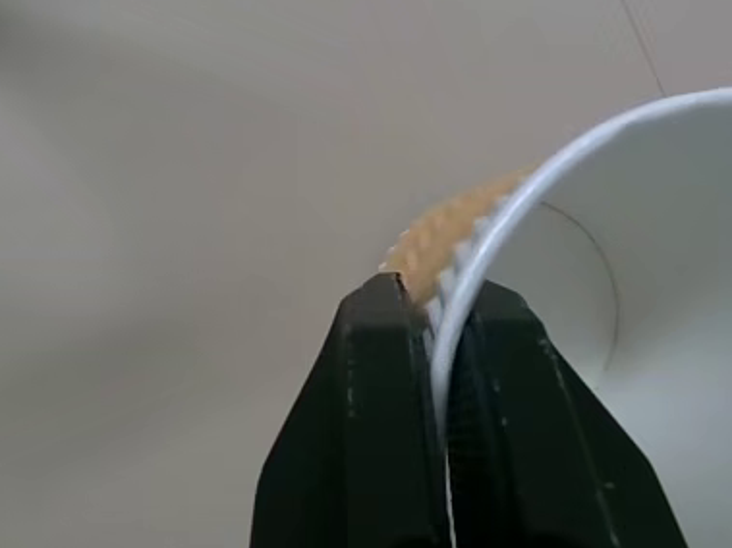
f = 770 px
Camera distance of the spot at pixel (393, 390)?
2.6 in.
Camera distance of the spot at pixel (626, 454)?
2.6 in.
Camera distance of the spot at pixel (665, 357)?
5.3 in.
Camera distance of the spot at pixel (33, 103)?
5.8 in.
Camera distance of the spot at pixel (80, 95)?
5.9 in.
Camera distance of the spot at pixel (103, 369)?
5.7 in.
